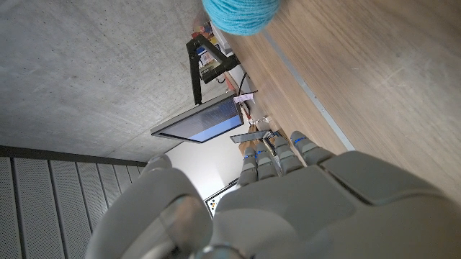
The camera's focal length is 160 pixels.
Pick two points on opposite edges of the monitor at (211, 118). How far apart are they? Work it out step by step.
True size: about 35.0 cm
Edges: (170, 137), (237, 107)
Apparent size = sqrt((237 - 170)^2 + (137 - 107)^2) = 73 px
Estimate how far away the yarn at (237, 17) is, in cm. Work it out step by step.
True size: about 8.4 cm
Edges: (210, 17), (272, 17)
Apparent size = 272 - 210 = 62 px
Distance = focal length * true size / apparent size = 160 * 8.4 / 62 = 21.7 cm
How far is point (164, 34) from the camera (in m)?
1.02
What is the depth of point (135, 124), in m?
1.60
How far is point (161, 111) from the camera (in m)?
1.64
